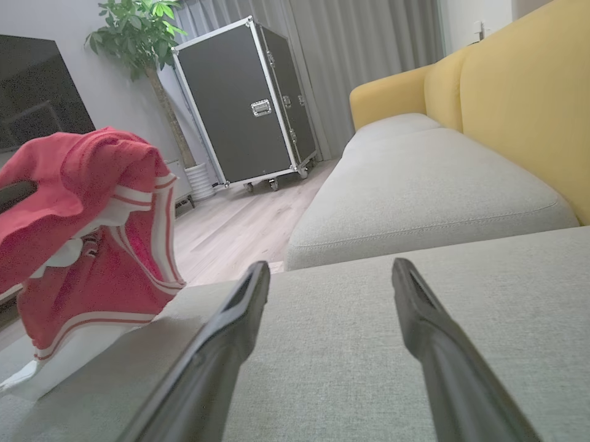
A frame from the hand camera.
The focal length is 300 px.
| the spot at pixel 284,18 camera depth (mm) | 3344 |
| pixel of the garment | 93,245 |
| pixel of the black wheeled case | 240,104 |
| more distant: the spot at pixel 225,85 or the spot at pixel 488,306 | spot at pixel 225,85 |
